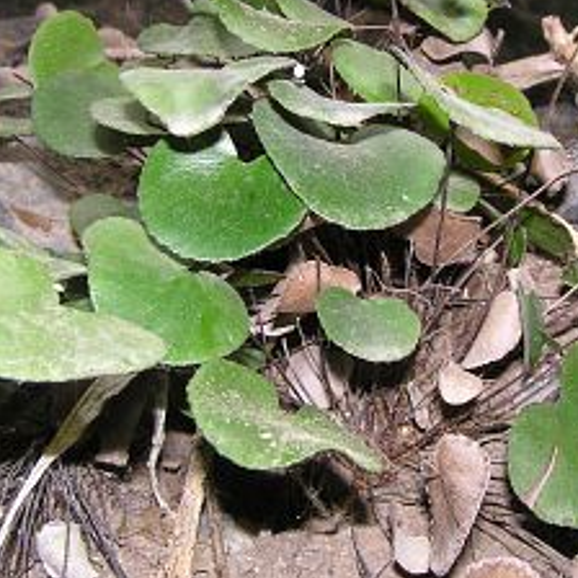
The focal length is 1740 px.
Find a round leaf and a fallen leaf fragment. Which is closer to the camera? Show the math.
Round leaf: at (34, 326), depth ≈ 29.3 cm
Fallen leaf fragment: at (455, 499), depth ≈ 33.2 cm
Depths: 29.3 < 33.2
Answer: round leaf
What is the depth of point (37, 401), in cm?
35.8
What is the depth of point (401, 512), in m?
0.358
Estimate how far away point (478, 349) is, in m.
0.359
